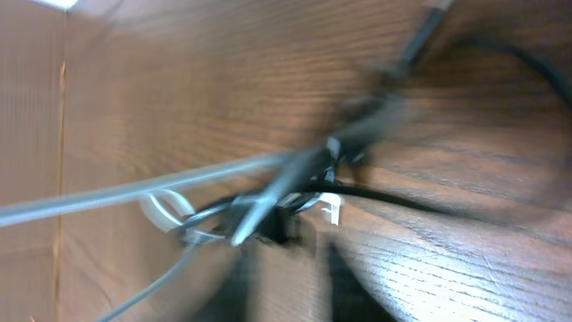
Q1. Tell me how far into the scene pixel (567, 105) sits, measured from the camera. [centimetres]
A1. I'd say 13 cm.

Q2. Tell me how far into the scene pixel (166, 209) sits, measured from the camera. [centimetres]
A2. I'd say 37 cm.

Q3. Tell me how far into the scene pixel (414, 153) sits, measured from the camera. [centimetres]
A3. I'd say 17 cm.

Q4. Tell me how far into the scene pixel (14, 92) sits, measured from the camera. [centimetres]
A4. I'd say 66 cm.

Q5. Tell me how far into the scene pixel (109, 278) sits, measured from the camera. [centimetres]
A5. I'd say 50 cm.

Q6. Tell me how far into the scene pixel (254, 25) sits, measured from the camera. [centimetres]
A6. I'd say 26 cm.

